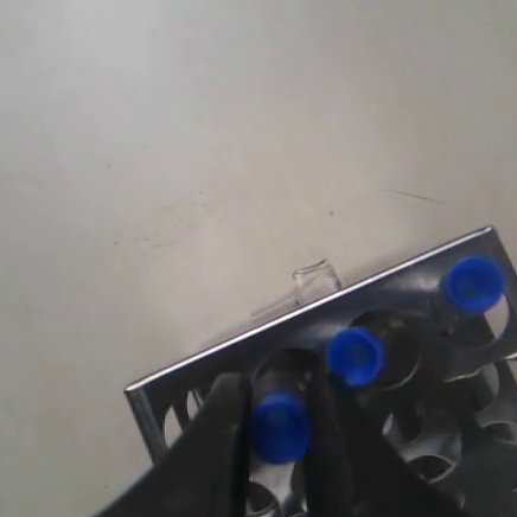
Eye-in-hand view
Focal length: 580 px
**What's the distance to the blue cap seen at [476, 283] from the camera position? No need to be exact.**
13 centimetres

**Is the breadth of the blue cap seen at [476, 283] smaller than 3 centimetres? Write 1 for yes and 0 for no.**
1

